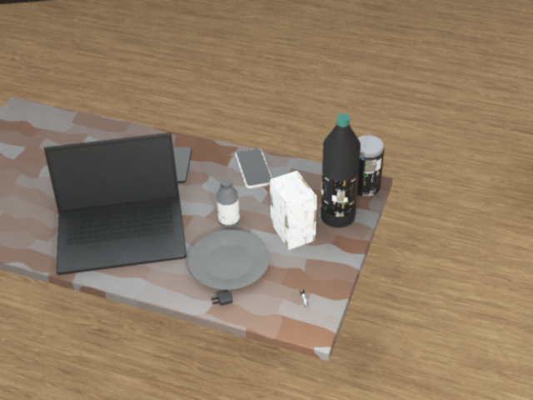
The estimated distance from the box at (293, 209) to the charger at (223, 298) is 0.9 feet.
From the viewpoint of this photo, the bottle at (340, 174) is 6.1 feet away.
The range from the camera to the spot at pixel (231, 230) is 6.4 feet.
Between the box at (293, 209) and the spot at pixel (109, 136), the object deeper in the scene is the spot at pixel (109, 136).
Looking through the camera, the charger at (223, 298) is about 5.9 feet away.
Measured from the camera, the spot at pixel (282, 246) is 6.4 feet away.
